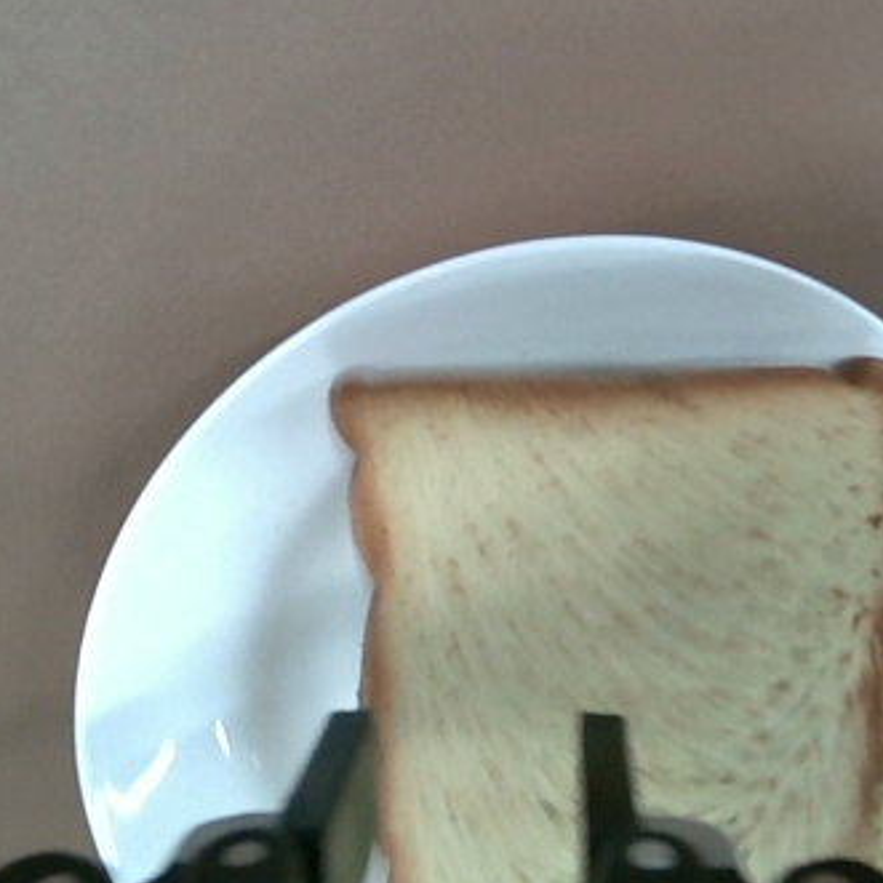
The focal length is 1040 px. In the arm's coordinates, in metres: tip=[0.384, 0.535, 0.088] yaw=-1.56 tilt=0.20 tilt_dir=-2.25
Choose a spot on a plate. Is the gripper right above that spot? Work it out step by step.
Plate: at (225, 582)
Spot straight below the gripper: (464, 679)
Offset right in the picture ≈ -0.047 m
Offset up in the picture ≈ 0.008 m
Picture right, in the arm's axes = (cos(yaw), sin(yaw)) = (cos(-1.56), sin(-1.56)) = (0.011, -1.000)
Picture up, in the arm's axes = (-sin(yaw), cos(yaw)) = (1.000, 0.011)
Move = offset right × picture right + offset up × picture up = -0.047 × (0.011, -1.000) + 0.008 × (1.000, 0.011) = (0.007, 0.047) m
Target = tip + move = (0.384, 0.535) + (0.007, 0.047) = (0.391, 0.582) m
Distance to move = √(0.007² + 0.047²) = 0.048 m
Lined up (within 0.02 m)? 0.048 ≥ 0.02, so no
